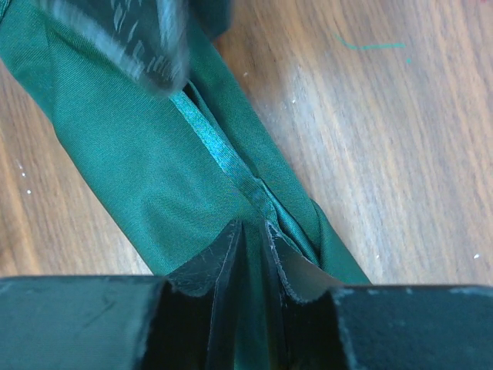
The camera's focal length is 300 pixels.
**Question:** How far to the left or right of where the gripper is pointing is the cloth at [177, 166], in meters? Answer in JSON. Positive means right.
**Answer:** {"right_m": -0.035}

**Question:** How far is the cloth at [177, 166] beyond where the jaws currently end, along the gripper axis, in meters? Answer in JSON.
**Answer:** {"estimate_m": 0.020}

